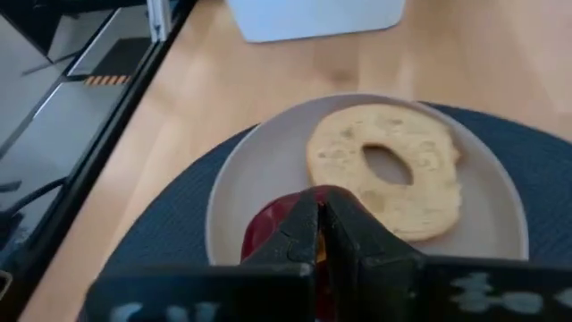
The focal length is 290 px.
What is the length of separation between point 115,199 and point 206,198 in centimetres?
8.7

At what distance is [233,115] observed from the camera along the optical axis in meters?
0.278

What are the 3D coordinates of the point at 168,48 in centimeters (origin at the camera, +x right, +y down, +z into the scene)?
(-15.6, -14.8, 38.6)

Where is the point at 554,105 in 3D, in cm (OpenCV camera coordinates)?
(20.6, -4.1, 22.0)

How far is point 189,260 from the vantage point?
197 mm

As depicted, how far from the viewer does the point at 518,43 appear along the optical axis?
265 mm

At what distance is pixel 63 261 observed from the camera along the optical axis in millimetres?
221

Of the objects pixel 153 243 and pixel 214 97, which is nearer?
pixel 153 243

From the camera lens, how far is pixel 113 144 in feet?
0.956

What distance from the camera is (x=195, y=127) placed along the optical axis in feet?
0.917

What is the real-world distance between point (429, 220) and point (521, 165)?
8.5 centimetres

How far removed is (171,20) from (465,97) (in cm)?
38.0

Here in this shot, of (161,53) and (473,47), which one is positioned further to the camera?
(161,53)

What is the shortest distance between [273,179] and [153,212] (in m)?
0.099

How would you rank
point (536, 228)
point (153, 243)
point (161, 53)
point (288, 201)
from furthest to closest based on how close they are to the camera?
point (161, 53) > point (153, 243) > point (536, 228) > point (288, 201)

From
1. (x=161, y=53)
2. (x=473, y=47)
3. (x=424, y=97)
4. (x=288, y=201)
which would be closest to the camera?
(x=288, y=201)

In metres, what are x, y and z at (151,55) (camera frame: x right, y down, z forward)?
(-0.170, -0.131, 0.367)

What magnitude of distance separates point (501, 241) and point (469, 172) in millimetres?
46

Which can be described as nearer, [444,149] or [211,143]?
[444,149]

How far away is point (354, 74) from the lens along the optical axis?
0.917ft

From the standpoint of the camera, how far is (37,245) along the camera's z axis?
224 mm

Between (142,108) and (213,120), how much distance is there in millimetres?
93

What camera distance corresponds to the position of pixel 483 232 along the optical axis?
0.537ft
